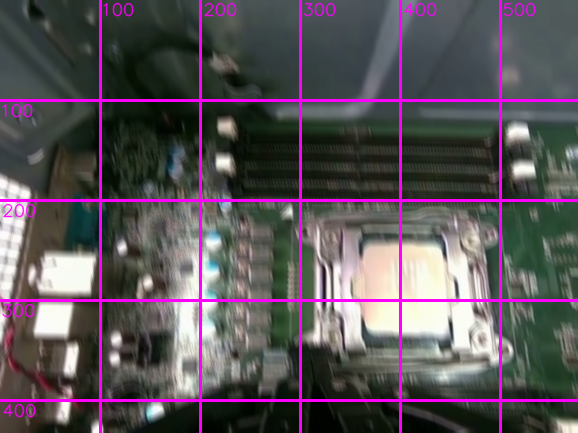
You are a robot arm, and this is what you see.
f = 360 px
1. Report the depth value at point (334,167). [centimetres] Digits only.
18.8
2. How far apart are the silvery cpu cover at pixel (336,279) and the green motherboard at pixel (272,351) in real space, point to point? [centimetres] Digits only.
4.5
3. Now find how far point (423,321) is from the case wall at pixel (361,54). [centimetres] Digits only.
12.3
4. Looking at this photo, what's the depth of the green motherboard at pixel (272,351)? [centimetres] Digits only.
16.8
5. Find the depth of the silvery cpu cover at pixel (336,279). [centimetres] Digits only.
17.1
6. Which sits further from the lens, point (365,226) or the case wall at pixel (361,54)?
point (365,226)
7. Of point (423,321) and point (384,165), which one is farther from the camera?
point (384,165)
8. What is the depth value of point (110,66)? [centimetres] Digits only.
15.1
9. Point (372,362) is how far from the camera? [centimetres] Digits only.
16.5
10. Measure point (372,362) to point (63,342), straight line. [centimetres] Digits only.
13.8
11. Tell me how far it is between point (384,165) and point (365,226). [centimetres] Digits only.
3.5
